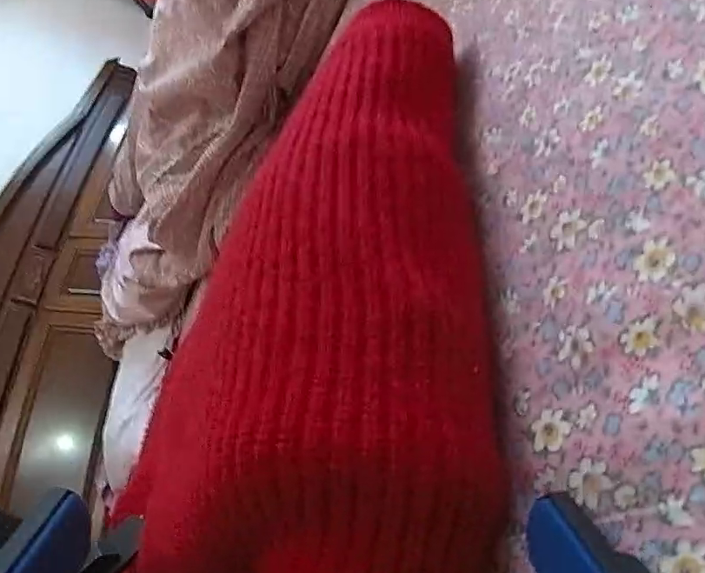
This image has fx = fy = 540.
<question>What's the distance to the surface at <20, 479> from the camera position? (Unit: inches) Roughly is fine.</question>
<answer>It's 40 inches away.</answer>
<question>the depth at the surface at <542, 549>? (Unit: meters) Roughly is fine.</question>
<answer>It's 0.09 meters away.</answer>
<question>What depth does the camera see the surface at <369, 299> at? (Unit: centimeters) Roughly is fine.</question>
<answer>Roughly 12 centimeters.</answer>
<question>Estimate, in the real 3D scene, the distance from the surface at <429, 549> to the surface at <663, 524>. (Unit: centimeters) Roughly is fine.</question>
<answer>I get 5 centimeters.</answer>
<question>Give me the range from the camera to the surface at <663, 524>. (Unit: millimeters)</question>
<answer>Close to 79 millimeters.</answer>
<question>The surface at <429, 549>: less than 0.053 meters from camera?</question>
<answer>no</answer>
